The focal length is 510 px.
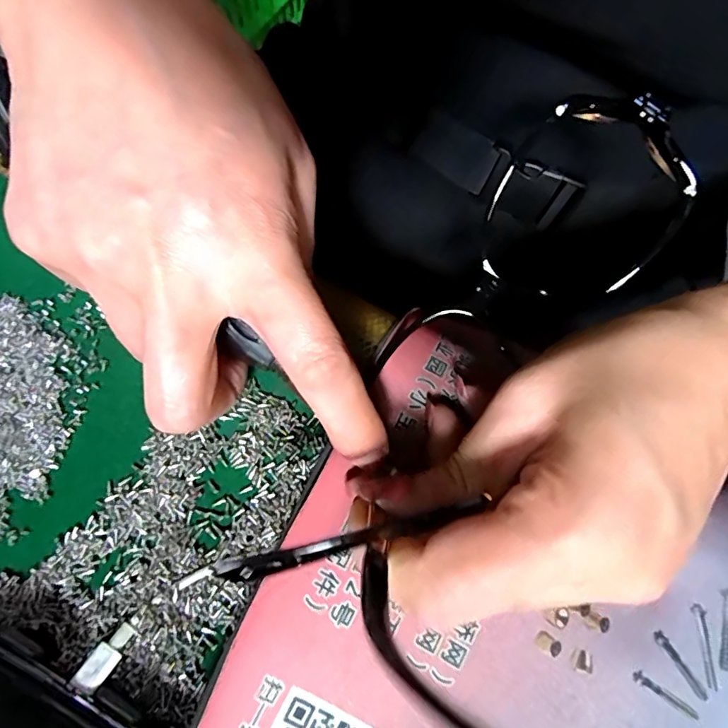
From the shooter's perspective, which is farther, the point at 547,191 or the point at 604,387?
the point at 547,191

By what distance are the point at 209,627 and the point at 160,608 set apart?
1.8cm

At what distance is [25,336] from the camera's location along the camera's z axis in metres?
0.202

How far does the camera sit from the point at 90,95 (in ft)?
0.439

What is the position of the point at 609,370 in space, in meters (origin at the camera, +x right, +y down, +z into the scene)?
(0.066, 0.002, 0.138)

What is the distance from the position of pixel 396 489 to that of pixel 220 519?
71mm

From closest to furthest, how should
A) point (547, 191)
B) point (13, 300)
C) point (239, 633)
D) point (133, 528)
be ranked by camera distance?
point (239, 633) → point (133, 528) → point (13, 300) → point (547, 191)

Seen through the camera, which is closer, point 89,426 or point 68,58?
point 68,58

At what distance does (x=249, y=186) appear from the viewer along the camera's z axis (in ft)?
0.461

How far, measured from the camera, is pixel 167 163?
0.135 meters

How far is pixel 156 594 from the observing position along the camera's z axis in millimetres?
178

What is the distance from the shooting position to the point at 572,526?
0.381ft

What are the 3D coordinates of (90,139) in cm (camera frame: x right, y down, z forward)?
(-7.2, -5.9, 13.5)

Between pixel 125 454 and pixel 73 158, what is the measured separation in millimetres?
107

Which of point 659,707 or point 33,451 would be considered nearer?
point 659,707

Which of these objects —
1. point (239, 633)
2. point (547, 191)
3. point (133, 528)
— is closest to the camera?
point (239, 633)

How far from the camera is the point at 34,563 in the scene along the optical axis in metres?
0.184

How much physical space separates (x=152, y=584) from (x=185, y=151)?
0.143m

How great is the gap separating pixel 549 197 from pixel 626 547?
221mm

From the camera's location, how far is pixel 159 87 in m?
0.134

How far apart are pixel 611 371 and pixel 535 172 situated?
0.182m

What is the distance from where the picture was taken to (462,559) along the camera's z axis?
11.9 cm

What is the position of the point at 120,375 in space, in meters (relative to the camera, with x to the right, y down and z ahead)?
(-0.096, 0.005, 0.201)
